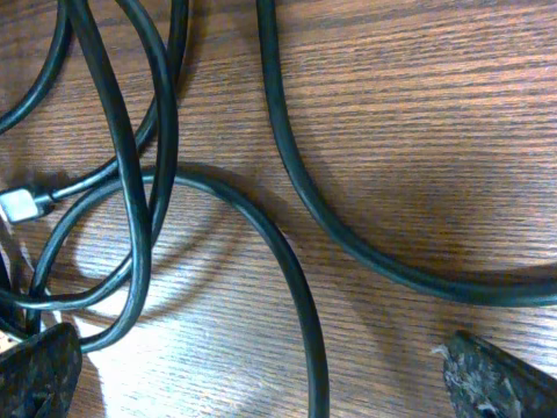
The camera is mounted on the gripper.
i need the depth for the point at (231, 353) Approximately 128 millimeters.
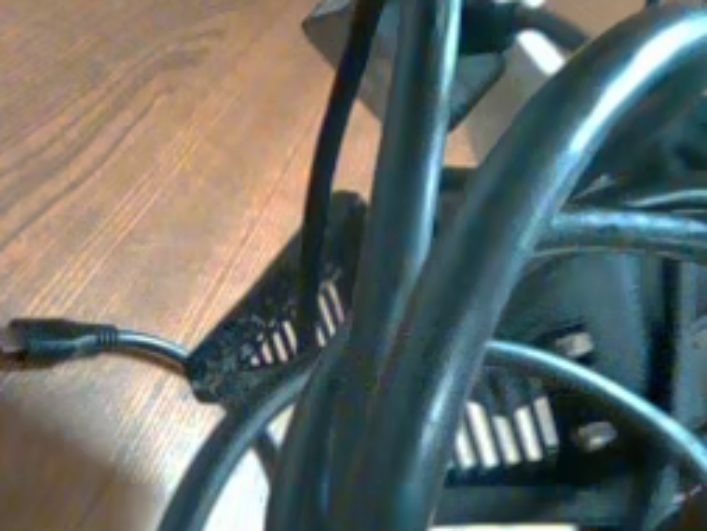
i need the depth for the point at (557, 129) Approximately 81 millimeters.
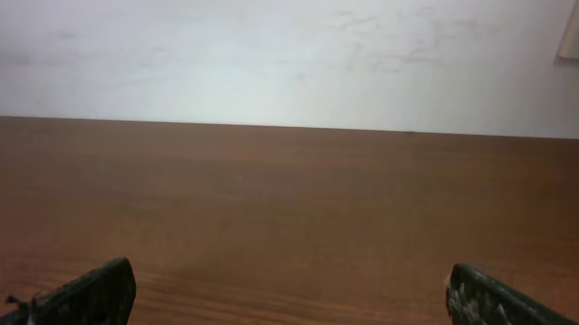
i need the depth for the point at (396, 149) Approximately 543 millimeters.
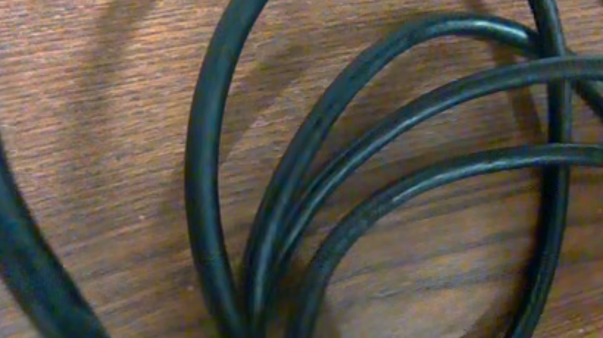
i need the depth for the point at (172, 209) Approximately 105 millimeters.
